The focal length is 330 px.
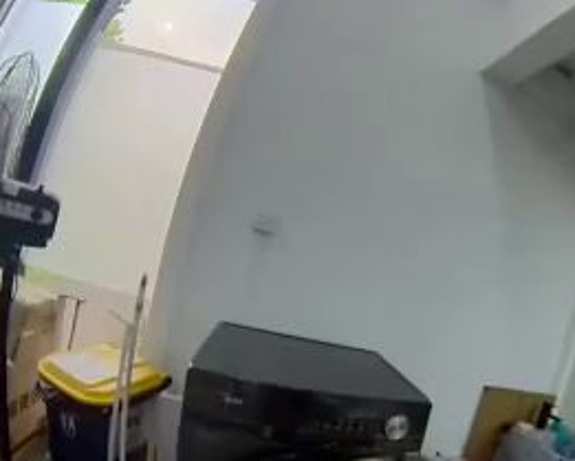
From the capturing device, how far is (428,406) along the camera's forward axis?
679mm

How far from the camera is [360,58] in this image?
1.505 m

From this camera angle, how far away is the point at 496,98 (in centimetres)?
153.7

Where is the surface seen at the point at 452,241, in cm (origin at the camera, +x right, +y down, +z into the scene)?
(78.3, 3.2, 146.3)

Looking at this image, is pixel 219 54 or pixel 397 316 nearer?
pixel 397 316

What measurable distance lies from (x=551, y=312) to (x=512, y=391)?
544 millimetres

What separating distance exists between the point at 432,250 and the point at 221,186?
0.980 metres

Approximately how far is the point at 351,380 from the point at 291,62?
134.3cm

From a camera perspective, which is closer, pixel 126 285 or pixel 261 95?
pixel 261 95

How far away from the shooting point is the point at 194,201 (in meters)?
1.416

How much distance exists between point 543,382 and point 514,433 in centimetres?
42.1

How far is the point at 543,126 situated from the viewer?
1553mm

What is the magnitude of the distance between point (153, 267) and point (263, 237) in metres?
0.620

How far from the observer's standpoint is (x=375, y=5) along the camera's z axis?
5.020 ft

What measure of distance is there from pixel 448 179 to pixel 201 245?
115.5 cm

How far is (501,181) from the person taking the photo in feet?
4.936

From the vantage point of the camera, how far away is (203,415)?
655 mm

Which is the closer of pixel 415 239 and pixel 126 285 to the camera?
pixel 415 239

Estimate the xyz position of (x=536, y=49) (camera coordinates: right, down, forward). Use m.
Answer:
(1.060, -0.911, 1.204)

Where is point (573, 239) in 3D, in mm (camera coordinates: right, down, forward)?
(1688, -23, 1520)

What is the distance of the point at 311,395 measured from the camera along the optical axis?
0.658 meters
